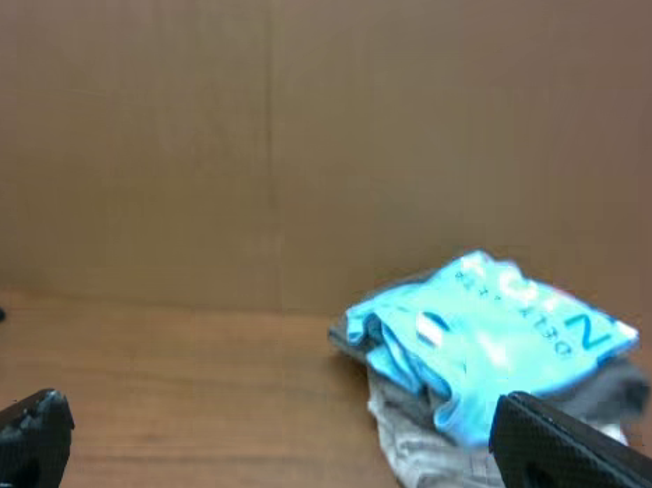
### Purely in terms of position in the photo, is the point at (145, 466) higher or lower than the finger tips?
Lower.

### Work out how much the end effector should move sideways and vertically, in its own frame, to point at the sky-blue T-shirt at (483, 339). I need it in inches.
Right by 7.4 in, down by 7.2 in.

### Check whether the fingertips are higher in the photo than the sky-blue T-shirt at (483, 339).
No.

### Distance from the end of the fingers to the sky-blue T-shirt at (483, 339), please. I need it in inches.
Approximately 15.1 in.

